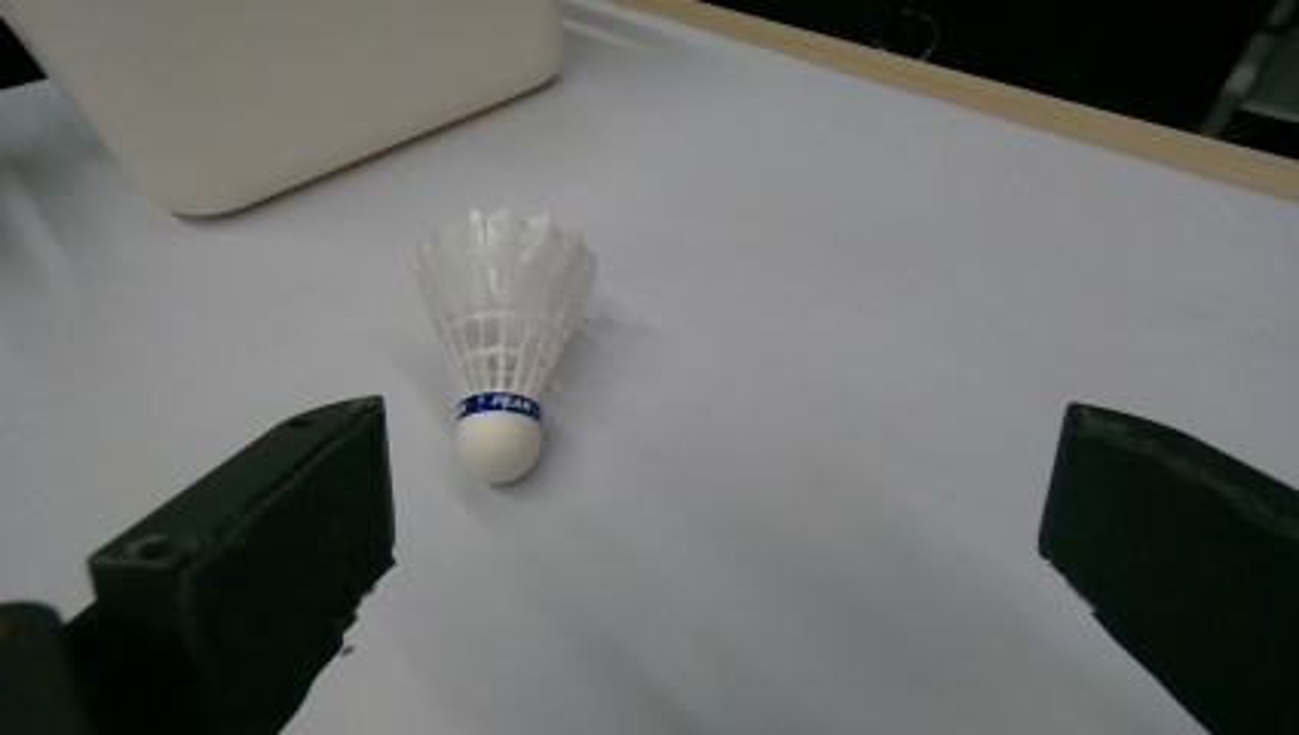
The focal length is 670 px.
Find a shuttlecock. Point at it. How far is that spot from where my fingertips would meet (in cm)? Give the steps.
Where the fingertips would meet: pixel (701, 406), depth ~ 11.2 cm
Shuttlecock: pixel (503, 267), depth ~ 20.5 cm
Ahead = object depth - fingertip depth = 20.5 - 11.2 = 9.3 cm
Right of the fingertips ~ -5.3 cm
Down from the fingertips ~ -3.7 cm
Straight-line distance = sqrt(ahead**2 + right**2 + down**2) = sqrt(9.3**2 + (-5.3)**2 + (-3.7)**2) = 11.3 cm
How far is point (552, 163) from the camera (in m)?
0.34
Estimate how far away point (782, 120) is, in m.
0.36
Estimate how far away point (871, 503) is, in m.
0.19
